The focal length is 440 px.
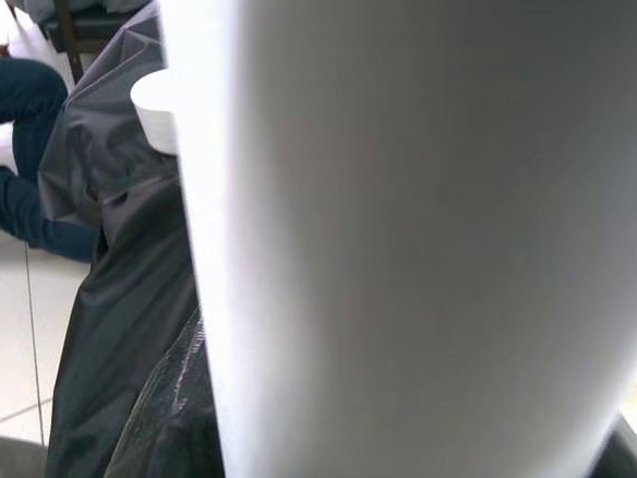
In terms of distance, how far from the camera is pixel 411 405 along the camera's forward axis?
6.3 centimetres

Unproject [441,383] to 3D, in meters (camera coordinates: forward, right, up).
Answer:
(0.061, 0.017, -0.020)

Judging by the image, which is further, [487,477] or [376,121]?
[487,477]

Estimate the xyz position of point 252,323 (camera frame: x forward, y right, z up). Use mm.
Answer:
(62, -9, -12)

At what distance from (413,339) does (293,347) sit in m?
0.016

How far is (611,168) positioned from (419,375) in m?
0.034

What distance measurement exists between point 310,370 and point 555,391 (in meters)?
0.034

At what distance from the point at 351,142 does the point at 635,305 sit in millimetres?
42

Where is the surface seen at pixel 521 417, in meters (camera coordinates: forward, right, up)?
(0.064, 0.029, -0.026)

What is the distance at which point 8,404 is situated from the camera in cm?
80.1

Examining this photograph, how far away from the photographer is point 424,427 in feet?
0.213

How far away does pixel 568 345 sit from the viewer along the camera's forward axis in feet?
0.192

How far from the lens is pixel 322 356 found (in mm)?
60

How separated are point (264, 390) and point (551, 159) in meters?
0.048

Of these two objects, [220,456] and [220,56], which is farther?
[220,456]

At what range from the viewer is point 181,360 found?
2.64 inches

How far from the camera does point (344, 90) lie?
4.6cm

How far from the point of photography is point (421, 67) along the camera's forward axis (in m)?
0.044

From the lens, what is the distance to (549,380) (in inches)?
2.40

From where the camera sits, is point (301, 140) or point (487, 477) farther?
point (487, 477)

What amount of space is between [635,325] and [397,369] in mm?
32
